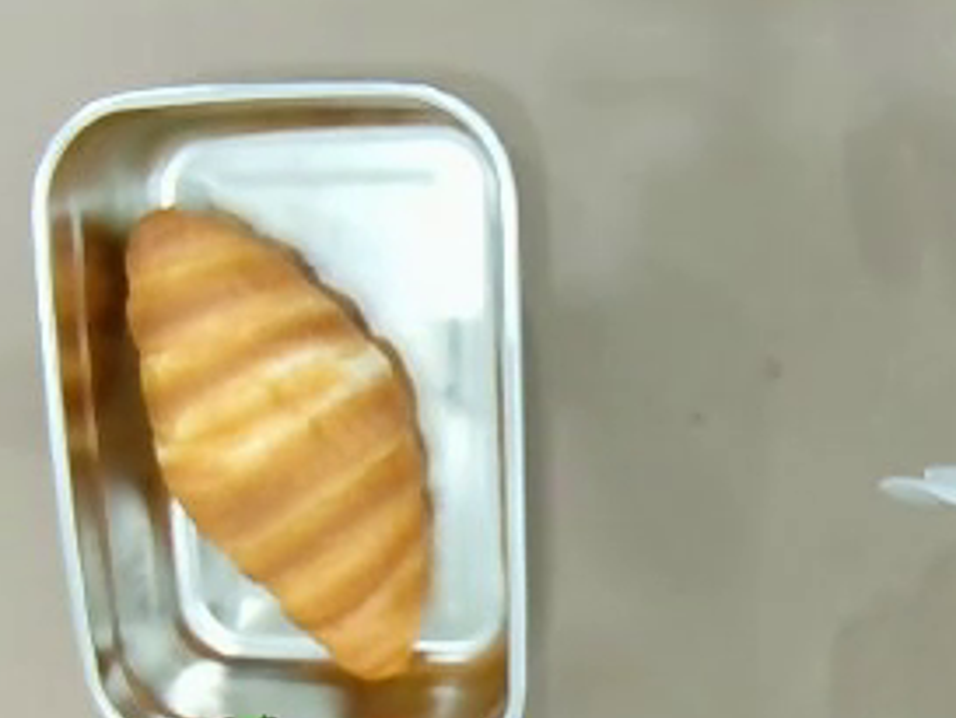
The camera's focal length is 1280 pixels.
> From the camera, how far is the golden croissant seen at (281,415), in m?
It's 0.327 m away.
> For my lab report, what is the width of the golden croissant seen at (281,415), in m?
It's about 0.070 m across.
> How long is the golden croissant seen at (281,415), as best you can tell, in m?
I'd guess 0.124 m.
